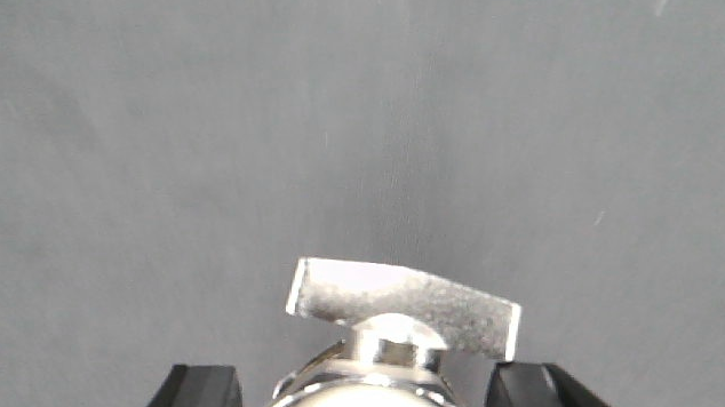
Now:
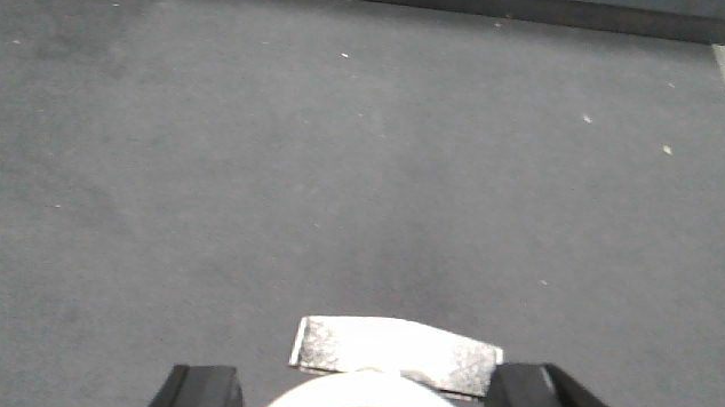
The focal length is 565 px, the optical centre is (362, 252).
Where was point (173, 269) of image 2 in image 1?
[153, 192]
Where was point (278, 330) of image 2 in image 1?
[281, 272]
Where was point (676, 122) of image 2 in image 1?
out of view
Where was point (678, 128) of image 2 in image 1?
out of view
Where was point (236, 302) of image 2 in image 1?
[230, 236]
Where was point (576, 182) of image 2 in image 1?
[644, 88]
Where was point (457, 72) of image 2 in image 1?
out of view
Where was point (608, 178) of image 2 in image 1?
[683, 84]
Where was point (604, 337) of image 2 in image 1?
[663, 287]
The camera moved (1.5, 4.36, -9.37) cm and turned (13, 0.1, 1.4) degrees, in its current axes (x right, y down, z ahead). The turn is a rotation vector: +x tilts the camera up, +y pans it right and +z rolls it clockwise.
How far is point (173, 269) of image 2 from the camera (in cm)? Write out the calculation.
Same point in image 1: (153, 192)
Lens distortion: small
With the camera's turn undone = (153, 192) rotated by (-13, -0.1, -1.4) degrees = (151, 326)
Parallax in y = 326 - 269 = 57 px
Pixels from centre = 326 - 252 = 74 px
Depth = (focal length * move down - pixels from centre * move ahead) / parallax = (565 * 4.36 - 74 * (-9.37)) / 57 = (2463.4 - (-693.38)) / 57 = 3156.78 / 57 = 55.4 cm
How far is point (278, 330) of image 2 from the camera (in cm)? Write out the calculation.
Same point in image 1: (281, 272)
Lens distortion: small
With the camera's turn undone = (281, 272) rotated by (-13, -0.1, -1.4) degrees = (279, 406)
Parallax in y = 406 - 330 = 76 px
Pixels from centre = 406 - 252 = 154 px
Depth = (focal length * move down - pixels from centre * move ahead) / parallax = (565 * 4.36 - 154 * (-9.37)) / 76 = (2463.4 - (-1442.98)) / 76 = 3906.38 / 76 = 51.4 cm
